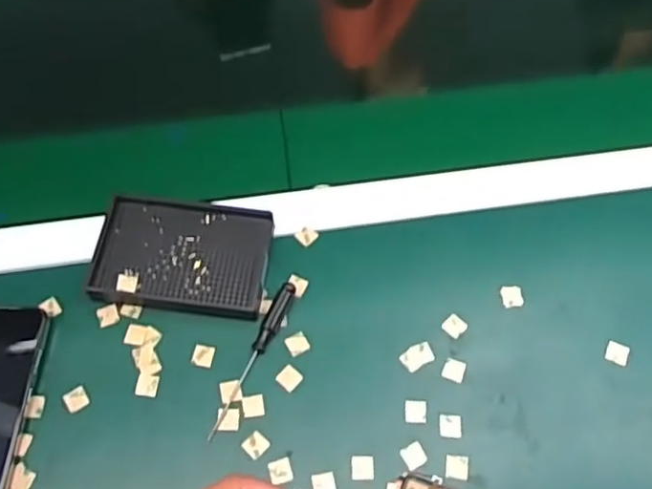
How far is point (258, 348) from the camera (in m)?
0.482
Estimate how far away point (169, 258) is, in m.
0.516
